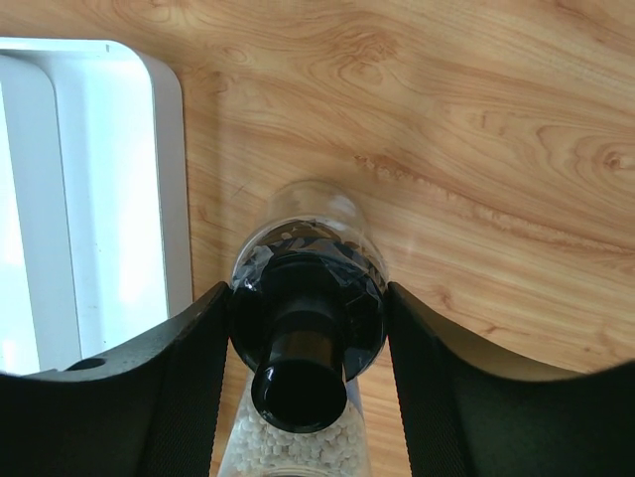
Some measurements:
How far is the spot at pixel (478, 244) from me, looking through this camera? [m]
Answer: Around 0.235 m.
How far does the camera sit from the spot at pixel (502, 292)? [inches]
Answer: About 9.6 in from the camera.
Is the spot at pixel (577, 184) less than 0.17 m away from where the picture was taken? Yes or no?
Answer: no
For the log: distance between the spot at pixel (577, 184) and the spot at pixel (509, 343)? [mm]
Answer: approx 109 mm
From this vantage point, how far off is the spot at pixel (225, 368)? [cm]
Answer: Depth: 11.8 cm.
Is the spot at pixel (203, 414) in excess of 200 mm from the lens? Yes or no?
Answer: no
